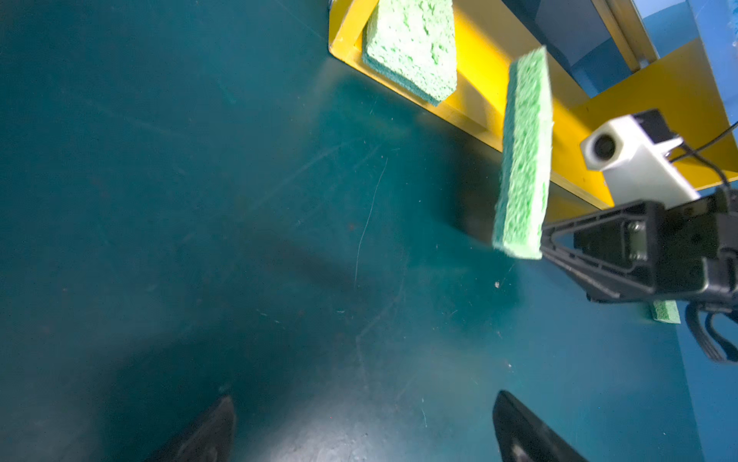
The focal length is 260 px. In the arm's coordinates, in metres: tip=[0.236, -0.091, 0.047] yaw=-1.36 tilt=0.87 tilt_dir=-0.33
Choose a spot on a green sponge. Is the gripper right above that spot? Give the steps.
Green sponge: pixel (529, 109)
Where the gripper would land: (319, 378)
Gap right in the image ≈ 0.111 m
Gap up in the image ≈ 0.146 m
Image right, in the arm's axes = (cos(yaw), sin(yaw)) = (cos(-1.36), sin(-1.36)) = (0.209, -0.978)
Image up, in the arm's axes = (-sin(yaw), cos(yaw)) = (0.978, 0.209)
Move = gap right · image right + gap up · image up = 0.111 · (0.209, -0.978) + 0.146 · (0.978, 0.209) = (0.166, -0.078) m
Target = tip + move = (0.236, -0.091) + (0.166, -0.078) = (0.402, -0.169) m
Length of the move = √(0.166² + (-0.078)²) = 0.183 m
Lined up (within 0.02 m)? 0.183 ≥ 0.02, so no
